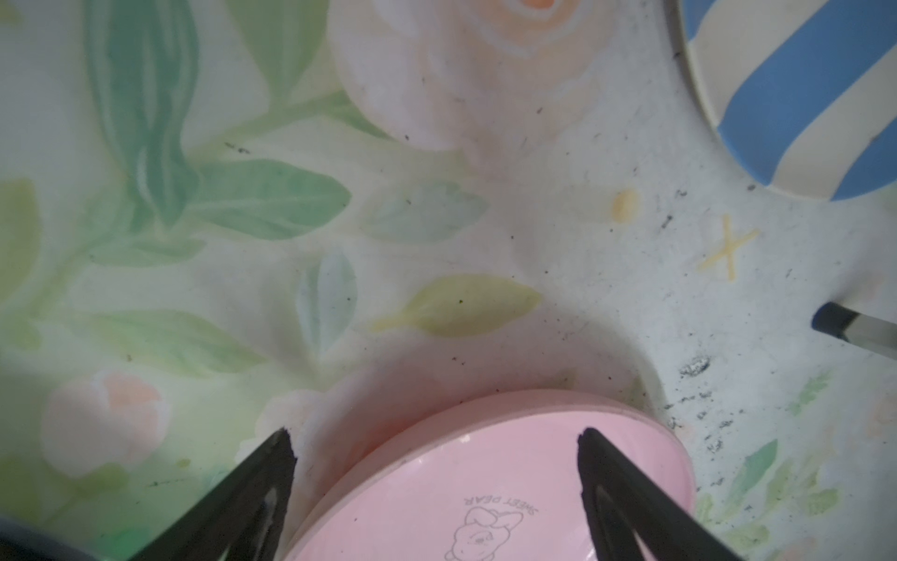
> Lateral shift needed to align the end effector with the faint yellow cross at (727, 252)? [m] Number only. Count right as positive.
0.129
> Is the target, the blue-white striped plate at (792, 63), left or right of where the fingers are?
right
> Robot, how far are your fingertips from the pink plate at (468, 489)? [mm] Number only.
72
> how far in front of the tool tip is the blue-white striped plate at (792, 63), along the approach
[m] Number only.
0.070
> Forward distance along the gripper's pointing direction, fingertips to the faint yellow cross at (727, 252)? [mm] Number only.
66
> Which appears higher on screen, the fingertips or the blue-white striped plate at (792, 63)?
the blue-white striped plate at (792, 63)
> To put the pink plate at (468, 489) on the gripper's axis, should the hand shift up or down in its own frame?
down
